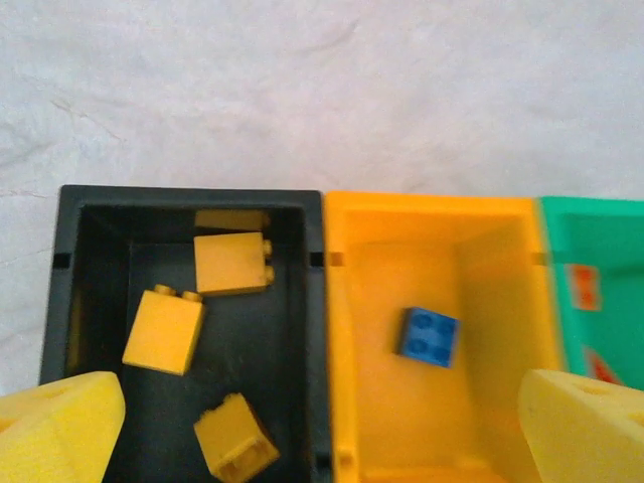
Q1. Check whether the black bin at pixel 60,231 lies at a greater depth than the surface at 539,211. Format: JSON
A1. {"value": false}

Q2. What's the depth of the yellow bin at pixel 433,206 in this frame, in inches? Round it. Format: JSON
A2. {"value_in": 8}

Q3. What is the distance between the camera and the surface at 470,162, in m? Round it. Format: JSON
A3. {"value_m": 0.31}

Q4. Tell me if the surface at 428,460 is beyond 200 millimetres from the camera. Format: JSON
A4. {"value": true}

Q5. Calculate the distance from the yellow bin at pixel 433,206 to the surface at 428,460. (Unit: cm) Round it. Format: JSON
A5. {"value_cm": 16}

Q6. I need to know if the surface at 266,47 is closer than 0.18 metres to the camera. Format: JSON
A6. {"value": false}

